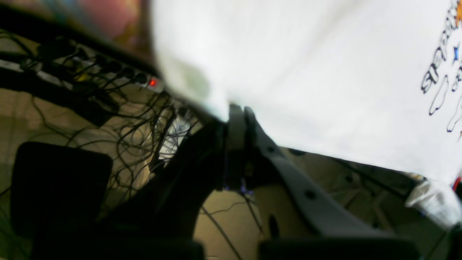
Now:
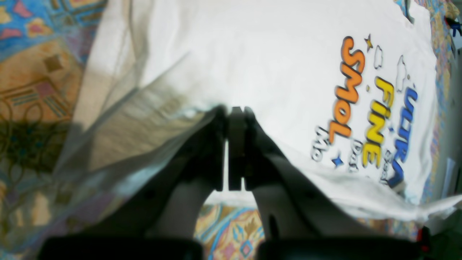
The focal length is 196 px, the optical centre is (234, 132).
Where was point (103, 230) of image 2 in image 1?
on the gripper
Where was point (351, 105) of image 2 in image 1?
out of view
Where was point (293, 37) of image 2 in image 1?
out of view
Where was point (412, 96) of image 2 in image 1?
out of view
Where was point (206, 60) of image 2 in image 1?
out of view
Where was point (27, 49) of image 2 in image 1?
out of view
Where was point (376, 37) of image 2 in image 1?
out of view
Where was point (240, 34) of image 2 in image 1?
out of view
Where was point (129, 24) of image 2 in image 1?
out of view
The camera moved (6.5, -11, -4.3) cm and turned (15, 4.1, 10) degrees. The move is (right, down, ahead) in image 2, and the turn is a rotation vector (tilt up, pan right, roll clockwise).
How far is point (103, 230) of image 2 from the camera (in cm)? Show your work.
In image 1: it moves with the camera, so can't triangulate
Depth ≈ 5.1 cm
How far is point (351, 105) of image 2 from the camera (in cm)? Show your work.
In image 1: out of view, so can't triangulate
Depth ≈ 28.9 cm
